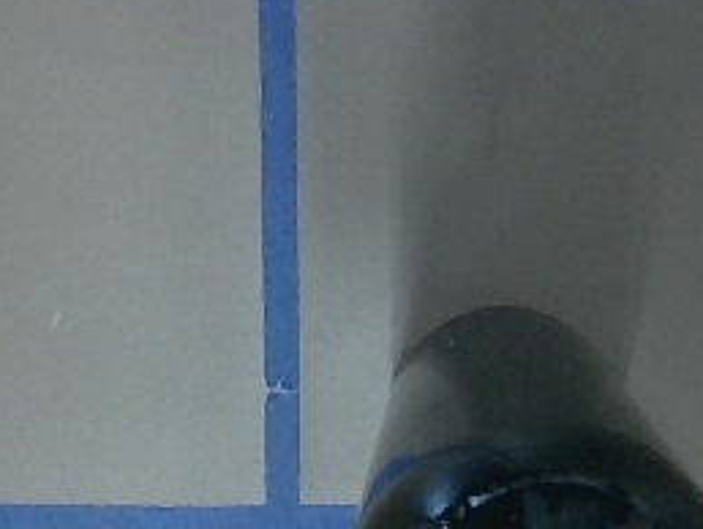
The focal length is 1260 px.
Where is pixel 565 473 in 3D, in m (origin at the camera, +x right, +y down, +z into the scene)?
(0.035, 0.034, 0.204)

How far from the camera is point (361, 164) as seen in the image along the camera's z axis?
35.4 centimetres

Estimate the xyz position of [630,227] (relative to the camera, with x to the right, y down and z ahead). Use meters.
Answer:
(0.079, -0.011, 0.350)

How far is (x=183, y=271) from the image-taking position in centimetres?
36.2

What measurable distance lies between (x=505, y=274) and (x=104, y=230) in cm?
11.3

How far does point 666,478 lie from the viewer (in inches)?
8.26

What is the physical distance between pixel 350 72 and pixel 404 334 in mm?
74

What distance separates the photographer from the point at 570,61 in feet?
1.135

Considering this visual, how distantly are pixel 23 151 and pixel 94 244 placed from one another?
0.103ft

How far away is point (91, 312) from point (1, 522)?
0.068 metres

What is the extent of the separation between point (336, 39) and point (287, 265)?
0.210ft

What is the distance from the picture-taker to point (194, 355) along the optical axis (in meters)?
0.365

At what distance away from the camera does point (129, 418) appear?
1.211 feet

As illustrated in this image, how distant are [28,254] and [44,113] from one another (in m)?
0.040

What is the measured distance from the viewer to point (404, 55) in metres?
0.349

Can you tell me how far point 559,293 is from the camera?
13.95 inches

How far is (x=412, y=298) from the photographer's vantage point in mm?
358

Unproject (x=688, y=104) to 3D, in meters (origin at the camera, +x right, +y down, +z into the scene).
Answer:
(0.093, -0.044, 0.345)
